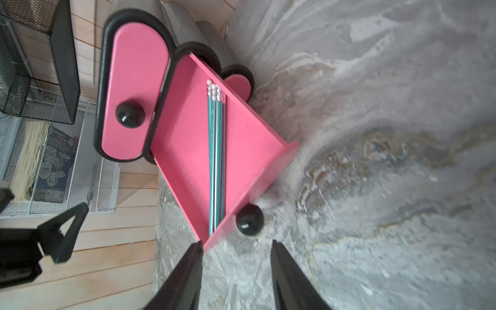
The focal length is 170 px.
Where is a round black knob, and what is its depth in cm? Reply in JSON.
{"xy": [130, 113], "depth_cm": 20.1}
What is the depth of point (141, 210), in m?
0.672
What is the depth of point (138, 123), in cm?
20.9
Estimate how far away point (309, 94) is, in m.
0.195
